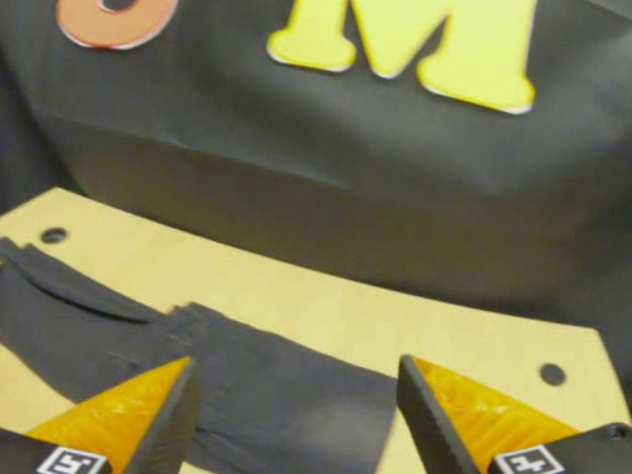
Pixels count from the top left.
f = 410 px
Operator: camera to the wall located at x=296, y=156 distance pls
I need it in cm. Just the number.
Robot: 54.1
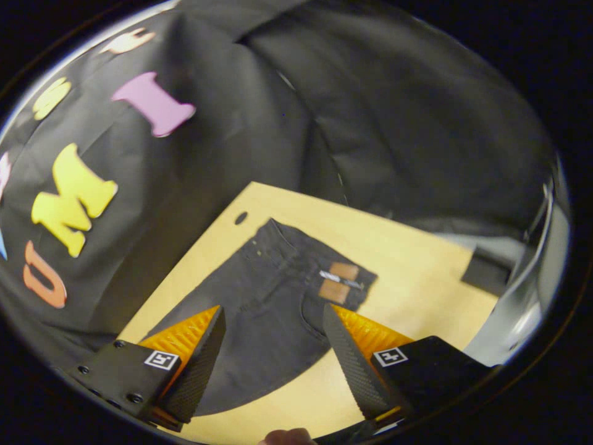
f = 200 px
Operator: camera to the waist located at x=336, y=281 distance pls
I need it in cm. Just the number.
Robot: 28.6
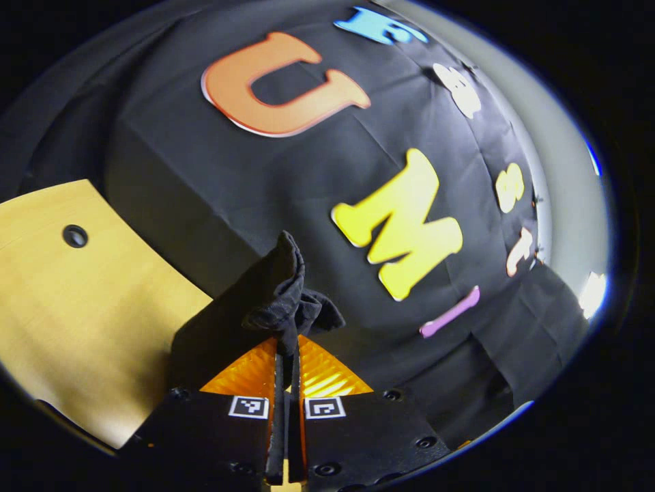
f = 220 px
Operator: camera to the point at x=456, y=143 distance pls
I need it in cm. Just the number.
Robot: 44.6
